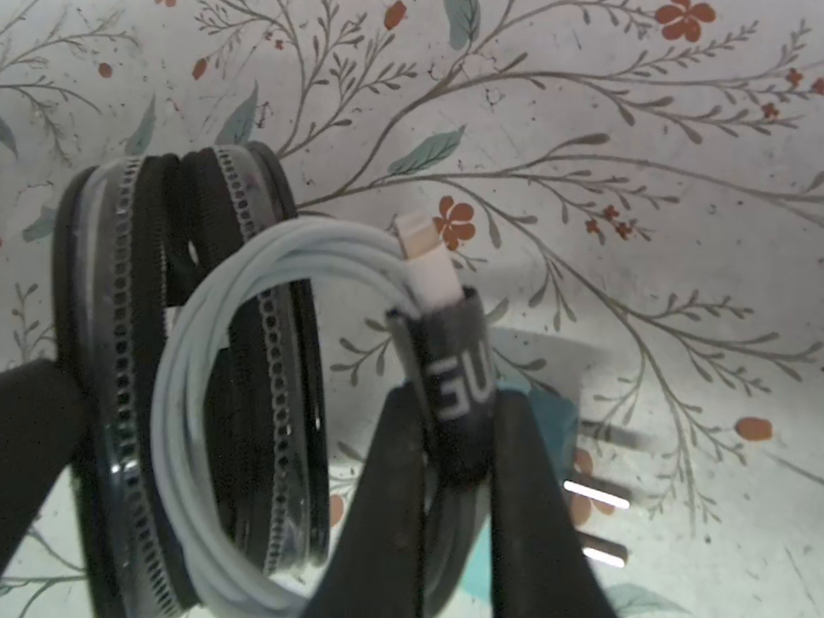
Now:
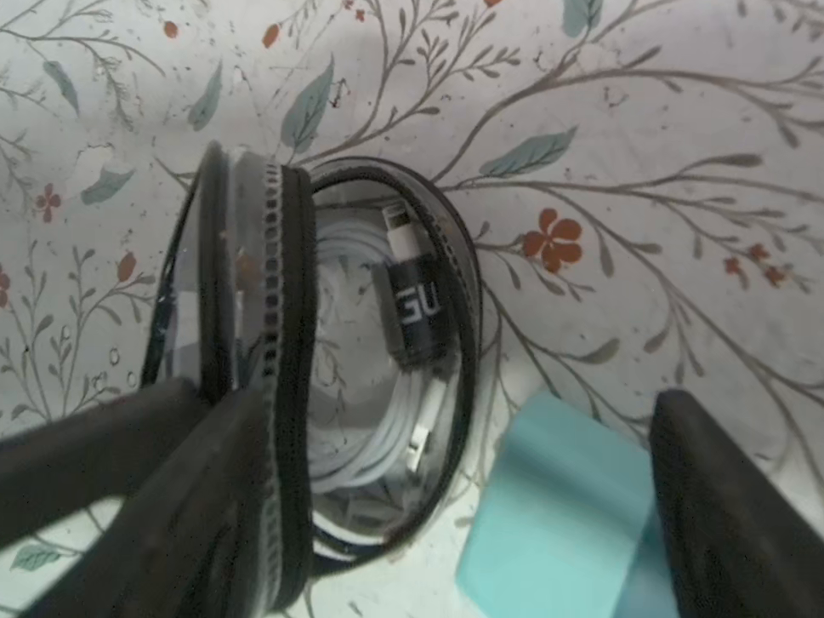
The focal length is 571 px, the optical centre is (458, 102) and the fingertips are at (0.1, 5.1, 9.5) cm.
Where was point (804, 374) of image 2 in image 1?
[651, 307]
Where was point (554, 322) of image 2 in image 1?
[456, 291]
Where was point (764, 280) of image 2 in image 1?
[616, 234]
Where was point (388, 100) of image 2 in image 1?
[307, 117]
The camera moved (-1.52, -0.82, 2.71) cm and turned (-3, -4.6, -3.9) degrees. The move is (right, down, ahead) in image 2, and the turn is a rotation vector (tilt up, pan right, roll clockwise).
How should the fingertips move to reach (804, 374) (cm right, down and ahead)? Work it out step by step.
In image 1: (651, 307)
Lens distortion: small
Without the rotation = (651, 307) rotated by (3, 4.6, 3.9) degrees = (686, 294)
Shift in x = 686 - 804 = -118 px
Pixels from centre = 686 - 458 = 228 px
Depth = (focal length * move right - pixels from centre * move ahead) / shift = (571 * (-1.52) - 228 * 2.71) / (-118) = (-867.92 - 617.88) / (-118) = -1485.8 / (-118) = 12.6 cm
Right of the camera ≈ 7.7 cm
Down from the camera ≈ 5.6 cm
From the fingertips = (right, down, depth) - fingertips = (7.7, 5.6, 12.6) - (0.1, 5.1, 9.5) = (7.6, 0.5, 3.1) cm
Between the fingers? no
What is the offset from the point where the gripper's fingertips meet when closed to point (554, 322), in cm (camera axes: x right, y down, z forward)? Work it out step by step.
In image 1: (456, 291)
Lens distortion: small
Without the rotation = (456, 291) rotated by (3, 4.6, 3.9) degrees = (490, 260)
Shift in x = 490 - 554 = -64 px
Pixels from centre = 490 - 458 = 32 px
Depth = (focal length * move right - pixels from centre * move ahead) / shift = (571 * (-1.52) - 32 * 2.71) / (-64) = (-867.92 - 86.72) / (-64) = -954.64 / (-64) = 14.9 cm
Right of the camera ≈ 2.5 cm
Down from the camera ≈ 5.4 cm
From the fingertips = (right, down, depth) - fingertips = (2.5, 5.4, 14.9) - (0.1, 5.1, 9.5) = (2.4, 0.3, 5.4) cm
Between the fingers? no
